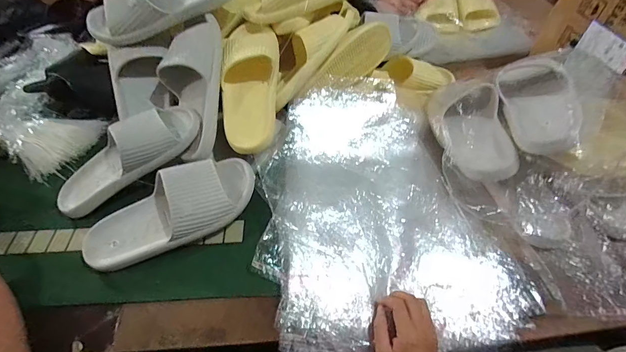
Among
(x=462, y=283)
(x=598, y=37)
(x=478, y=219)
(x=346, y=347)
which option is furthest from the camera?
(x=598, y=37)

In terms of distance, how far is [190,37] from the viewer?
0.554 m

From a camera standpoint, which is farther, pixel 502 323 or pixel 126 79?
pixel 126 79

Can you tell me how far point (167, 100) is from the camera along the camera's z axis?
2.026 ft

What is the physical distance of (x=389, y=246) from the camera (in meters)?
0.487

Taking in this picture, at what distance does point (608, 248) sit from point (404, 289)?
31.7cm

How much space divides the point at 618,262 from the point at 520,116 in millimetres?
255

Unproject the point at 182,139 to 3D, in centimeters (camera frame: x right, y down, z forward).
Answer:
(-21.6, -6.1, 53.0)

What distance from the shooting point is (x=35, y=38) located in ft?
2.371

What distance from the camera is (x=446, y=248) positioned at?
19.05 inches

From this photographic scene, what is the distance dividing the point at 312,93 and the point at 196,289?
38.0cm

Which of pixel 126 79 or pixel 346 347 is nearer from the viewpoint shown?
pixel 346 347

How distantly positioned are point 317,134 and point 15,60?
0.724 metres

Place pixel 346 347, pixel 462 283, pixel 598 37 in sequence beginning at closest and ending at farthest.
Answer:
pixel 346 347 < pixel 462 283 < pixel 598 37

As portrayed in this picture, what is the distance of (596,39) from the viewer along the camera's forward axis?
1.860 feet

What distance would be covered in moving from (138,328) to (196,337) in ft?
0.252

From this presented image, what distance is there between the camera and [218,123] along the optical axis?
1.780 ft

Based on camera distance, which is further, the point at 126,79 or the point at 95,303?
the point at 126,79

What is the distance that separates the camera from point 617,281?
0.456 m

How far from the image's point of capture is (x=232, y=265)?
49.0 centimetres

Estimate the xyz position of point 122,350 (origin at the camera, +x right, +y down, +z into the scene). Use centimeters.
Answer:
(-24.4, 22.3, 40.9)

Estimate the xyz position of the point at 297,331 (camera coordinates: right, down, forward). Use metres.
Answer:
(-0.020, 0.201, 0.411)

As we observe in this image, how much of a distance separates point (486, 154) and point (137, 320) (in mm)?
558
